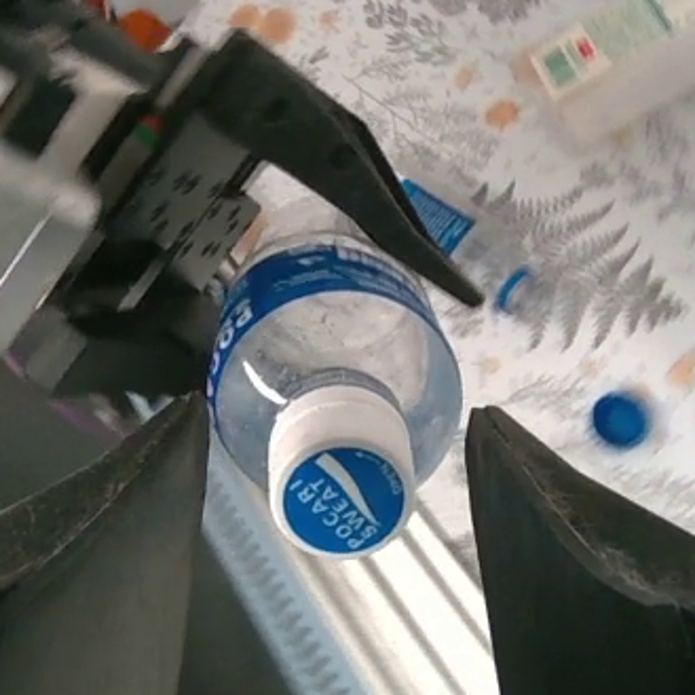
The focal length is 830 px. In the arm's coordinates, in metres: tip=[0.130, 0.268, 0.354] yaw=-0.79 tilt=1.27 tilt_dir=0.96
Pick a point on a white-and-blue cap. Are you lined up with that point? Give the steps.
White-and-blue cap: at (343, 489)
Where the gripper would land if lowered straight down: (379, 434)
Gap right in the image ≈ -0.008 m
Gap up in the image ≈ -0.010 m
Image right, in the arm's axes = (cos(yaw), sin(yaw)) = (cos(-0.79), sin(-0.79)) = (0.704, -0.710)
Image up, in the arm's axes = (-sin(yaw), cos(yaw)) = (0.710, 0.704)
Move = gap right × image right + gap up × image up = -0.008 × (0.704, -0.710) + (-0.010) × (0.710, 0.704) = (-0.013, -0.001) m
Goal = tip + move = (0.130, 0.268) + (-0.013, -0.001) = (0.117, 0.267) m
Distance to move = √((-0.013)² + (-0.001)²) = 0.013 m
Lined up (within 0.02 m)? 0.013 < 0.02, so yes
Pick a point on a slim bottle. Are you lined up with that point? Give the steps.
Slim bottle: at (636, 39)
Where the gripper would land if lowered straight down: (379, 434)
Gap right in the image ≈ 0.023 m
Gap up in the image ≈ 0.267 m
Image right, in the arm's axes = (cos(yaw), sin(yaw)) = (cos(-0.79), sin(-0.79)) = (0.704, -0.710)
Image up, in the arm's axes = (-sin(yaw), cos(yaw)) = (0.710, 0.704)
Move = gap right × image right + gap up × image up = 0.023 × (0.704, -0.710) + 0.267 × (0.710, 0.704) = (0.206, 0.172) m
Goal = tip + move = (0.130, 0.268) + (0.206, 0.172) = (0.336, 0.440) m
Distance to move = √(0.206² + 0.172²) = 0.268 m
Lined up (within 0.02 m)? 0.268 ≥ 0.02, so no
